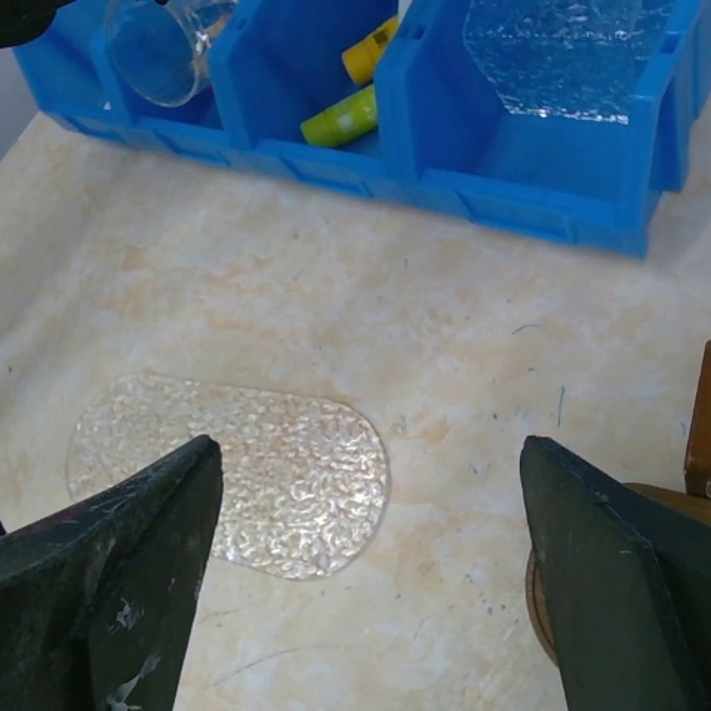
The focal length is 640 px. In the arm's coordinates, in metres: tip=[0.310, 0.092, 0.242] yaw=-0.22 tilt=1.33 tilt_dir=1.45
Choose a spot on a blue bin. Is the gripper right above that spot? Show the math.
Blue bin: pixel (563, 196)
Going straight down, the gripper lands at: (551, 569)
Error right in the picture: about 0.038 m
Error up in the picture: about 0.190 m
Picture right, in the arm's axes = (cos(yaw), sin(yaw)) = (cos(-0.22), sin(-0.22)) = (0.976, -0.218)
Picture up, in the arm's axes = (-sin(yaw), cos(yaw)) = (0.218, 0.976)
Move = error right * picture right + error up * picture up = 0.038 * (0.976, -0.218) + 0.190 * (0.218, 0.976) = (0.079, 0.177) m
Target = tip + move = (0.310, 0.092) + (0.079, 0.177) = (0.389, 0.269) m
Distance to move = sqrt(0.079^2 + 0.177^2) = 0.194 m
Lined up (within 0.02 m)? 0.194 >= 0.02, so no
